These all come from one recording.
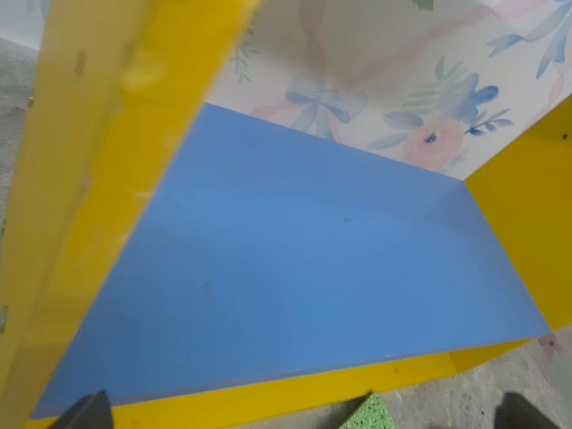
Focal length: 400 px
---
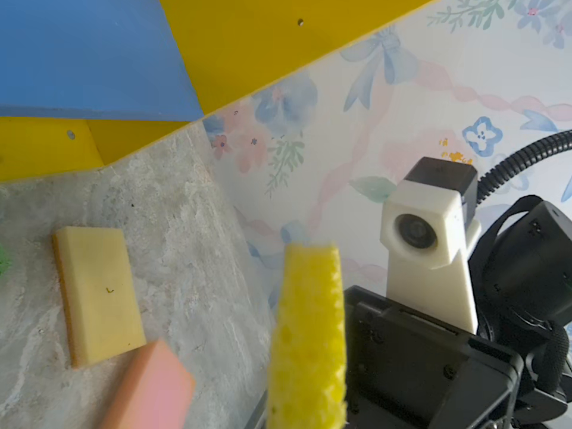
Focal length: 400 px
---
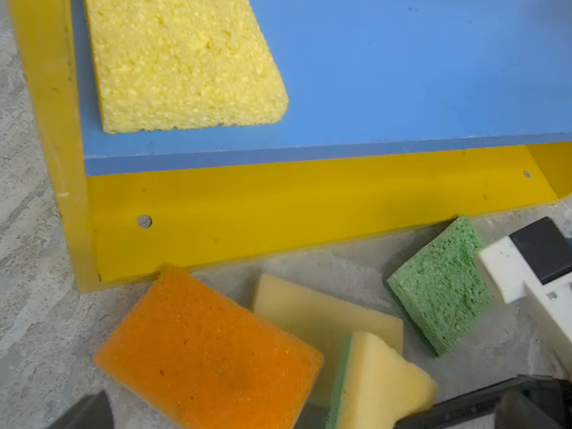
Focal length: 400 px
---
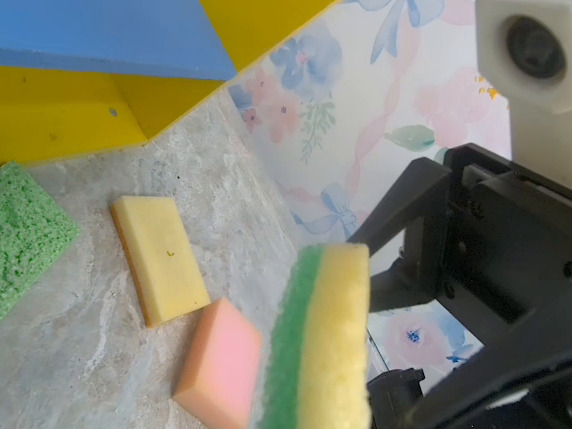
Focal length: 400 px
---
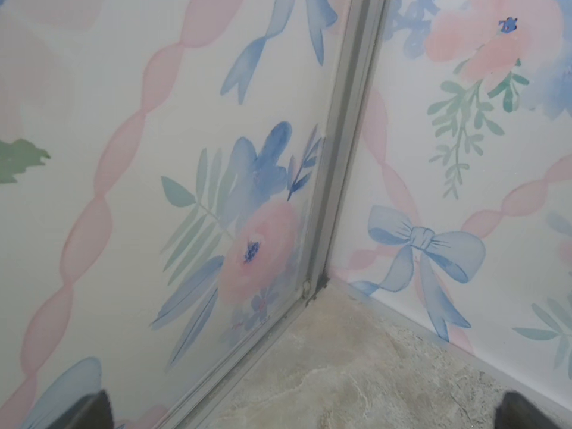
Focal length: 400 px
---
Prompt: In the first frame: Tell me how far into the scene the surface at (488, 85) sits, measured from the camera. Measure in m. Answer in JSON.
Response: {"estimate_m": 0.670}

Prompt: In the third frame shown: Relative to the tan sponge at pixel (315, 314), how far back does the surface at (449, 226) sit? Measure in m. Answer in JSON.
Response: {"estimate_m": 0.084}

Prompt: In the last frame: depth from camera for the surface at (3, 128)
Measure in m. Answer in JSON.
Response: {"estimate_m": 0.177}

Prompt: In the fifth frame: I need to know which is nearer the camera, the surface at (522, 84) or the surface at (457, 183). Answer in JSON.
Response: {"estimate": "surface at (522, 84)"}

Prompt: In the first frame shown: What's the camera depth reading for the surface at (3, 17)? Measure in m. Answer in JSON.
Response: {"estimate_m": 0.430}

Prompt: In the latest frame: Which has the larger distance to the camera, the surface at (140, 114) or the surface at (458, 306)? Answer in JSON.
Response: {"estimate": "surface at (458, 306)"}

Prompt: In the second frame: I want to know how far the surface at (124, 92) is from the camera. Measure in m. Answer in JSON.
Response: {"estimate_m": 0.302}

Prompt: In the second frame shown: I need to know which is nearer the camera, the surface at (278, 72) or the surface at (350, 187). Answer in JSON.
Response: {"estimate": "surface at (278, 72)"}

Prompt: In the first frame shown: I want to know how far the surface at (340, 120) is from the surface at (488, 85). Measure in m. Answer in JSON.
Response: {"estimate_m": 0.270}

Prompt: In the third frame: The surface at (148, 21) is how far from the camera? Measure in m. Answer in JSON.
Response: {"estimate_m": 0.171}

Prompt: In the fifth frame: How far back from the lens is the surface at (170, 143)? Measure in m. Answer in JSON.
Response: {"estimate_m": 0.273}

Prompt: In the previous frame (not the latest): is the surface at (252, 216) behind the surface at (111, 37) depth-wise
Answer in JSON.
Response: {"estimate": true}

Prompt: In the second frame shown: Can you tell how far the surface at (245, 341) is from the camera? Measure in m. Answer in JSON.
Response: {"estimate_m": 0.634}

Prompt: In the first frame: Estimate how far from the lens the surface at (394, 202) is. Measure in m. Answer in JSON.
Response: {"estimate_m": 0.403}

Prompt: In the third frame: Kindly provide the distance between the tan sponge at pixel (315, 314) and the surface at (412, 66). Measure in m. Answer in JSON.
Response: {"estimate_m": 0.171}

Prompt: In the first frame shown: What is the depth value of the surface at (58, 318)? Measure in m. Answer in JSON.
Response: {"estimate_m": 0.104}

